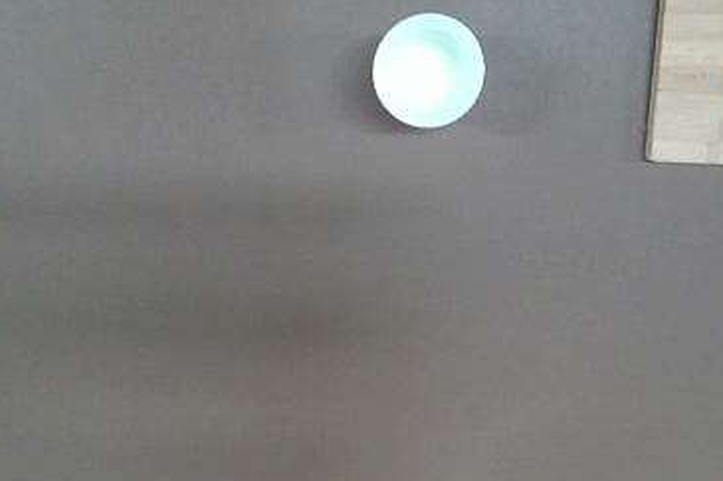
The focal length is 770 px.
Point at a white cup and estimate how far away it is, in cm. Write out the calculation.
Pixel: (428, 60)
Edges: (428, 14), (428, 127)
Apparent size = 127 − 14 = 113 px
Physical size ≈ 7.7 cm
Distance = focal length × physical size ÷ apparent size = 770 × 7.7 ÷ 113 = 52.5 cm
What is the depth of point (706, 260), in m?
0.628
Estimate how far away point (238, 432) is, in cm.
67.4
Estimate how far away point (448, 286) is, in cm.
64.0
